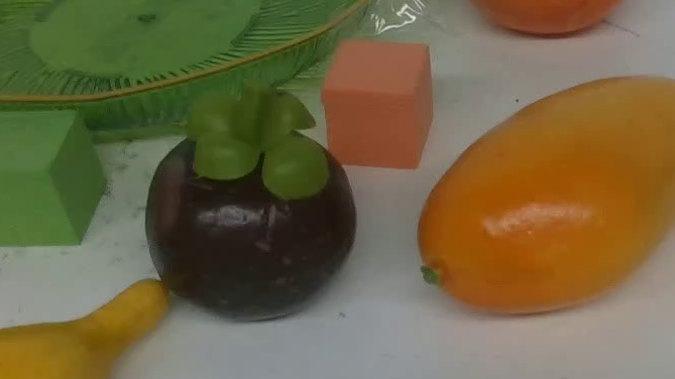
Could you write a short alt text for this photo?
Fruit-like objects and coloured blocks sit on a white surface near a green plate.
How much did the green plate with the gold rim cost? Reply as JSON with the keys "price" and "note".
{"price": null, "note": "The photo doesn't show what the plate cost."}
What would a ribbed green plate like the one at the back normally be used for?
It is normally used for serving or holding food.
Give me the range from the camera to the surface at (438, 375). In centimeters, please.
about 29.1 centimeters
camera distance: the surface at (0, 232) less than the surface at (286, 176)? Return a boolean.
false
